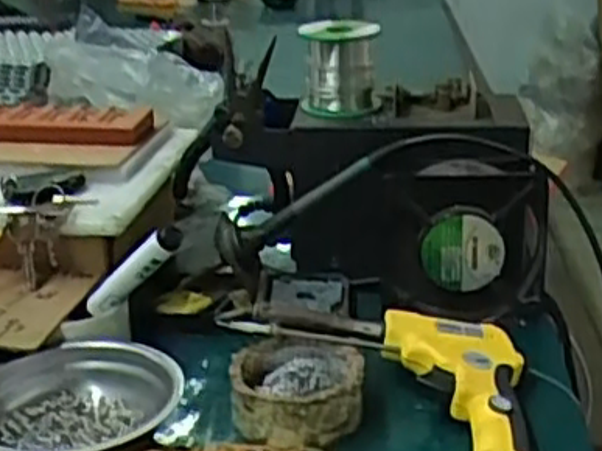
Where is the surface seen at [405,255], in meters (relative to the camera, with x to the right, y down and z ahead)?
(0.081, 0.024, 0.715)

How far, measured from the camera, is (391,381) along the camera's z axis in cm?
60.5

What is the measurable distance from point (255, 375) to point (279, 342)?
0.090 feet

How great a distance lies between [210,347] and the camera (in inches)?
27.93

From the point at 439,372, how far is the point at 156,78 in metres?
0.472

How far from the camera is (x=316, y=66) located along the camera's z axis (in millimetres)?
769

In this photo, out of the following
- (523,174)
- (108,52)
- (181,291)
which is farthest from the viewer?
(108,52)

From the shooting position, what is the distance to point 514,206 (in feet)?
2.174

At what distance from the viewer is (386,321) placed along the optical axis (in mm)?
620

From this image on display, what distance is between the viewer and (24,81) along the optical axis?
1.344 metres

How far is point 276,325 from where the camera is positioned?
60.5cm

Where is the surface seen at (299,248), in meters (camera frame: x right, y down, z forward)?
(-0.001, 0.018, 0.736)

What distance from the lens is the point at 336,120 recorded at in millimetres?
748

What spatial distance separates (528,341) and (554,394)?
3.48 inches

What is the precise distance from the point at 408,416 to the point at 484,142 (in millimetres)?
224

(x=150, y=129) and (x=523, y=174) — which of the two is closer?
(x=523, y=174)

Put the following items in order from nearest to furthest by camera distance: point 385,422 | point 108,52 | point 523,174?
point 385,422
point 523,174
point 108,52

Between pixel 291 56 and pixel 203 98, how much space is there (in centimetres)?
22.8

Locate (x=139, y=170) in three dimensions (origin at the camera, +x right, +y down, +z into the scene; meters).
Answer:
(-0.133, -0.046, 0.766)

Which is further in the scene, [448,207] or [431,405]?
[448,207]

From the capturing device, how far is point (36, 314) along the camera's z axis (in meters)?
0.628

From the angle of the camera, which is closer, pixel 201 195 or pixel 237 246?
pixel 237 246
